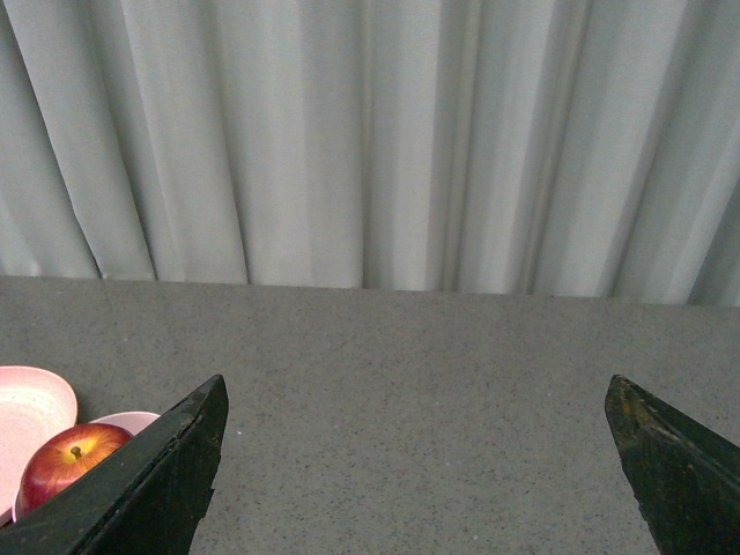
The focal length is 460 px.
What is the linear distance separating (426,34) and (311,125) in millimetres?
166

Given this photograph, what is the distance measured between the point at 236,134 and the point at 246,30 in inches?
4.84

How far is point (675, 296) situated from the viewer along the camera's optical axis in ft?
2.183

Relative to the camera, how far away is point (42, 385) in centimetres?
48.0

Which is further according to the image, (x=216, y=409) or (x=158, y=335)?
(x=158, y=335)

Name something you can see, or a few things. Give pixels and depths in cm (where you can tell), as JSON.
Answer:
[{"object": "apple", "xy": [64, 463], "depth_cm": 31.5}, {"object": "bowl", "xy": [134, 423]}]

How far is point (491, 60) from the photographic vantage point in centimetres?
55.5

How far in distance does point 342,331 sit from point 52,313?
39.8 centimetres

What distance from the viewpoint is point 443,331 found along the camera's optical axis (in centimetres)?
59.0

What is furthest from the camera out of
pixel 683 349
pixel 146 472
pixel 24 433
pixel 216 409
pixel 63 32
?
pixel 683 349

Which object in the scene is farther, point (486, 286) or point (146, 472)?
point (486, 286)

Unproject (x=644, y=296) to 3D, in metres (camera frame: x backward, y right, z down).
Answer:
(-0.690, 0.414, 0.020)

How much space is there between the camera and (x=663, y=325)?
1.991ft

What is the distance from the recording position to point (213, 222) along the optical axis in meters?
0.631

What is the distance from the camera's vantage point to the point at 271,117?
565mm

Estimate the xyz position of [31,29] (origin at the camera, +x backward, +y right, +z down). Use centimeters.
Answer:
(-49.8, -36.9, -27.7)

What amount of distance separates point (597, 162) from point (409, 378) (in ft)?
1.218

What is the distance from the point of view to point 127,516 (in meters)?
0.066
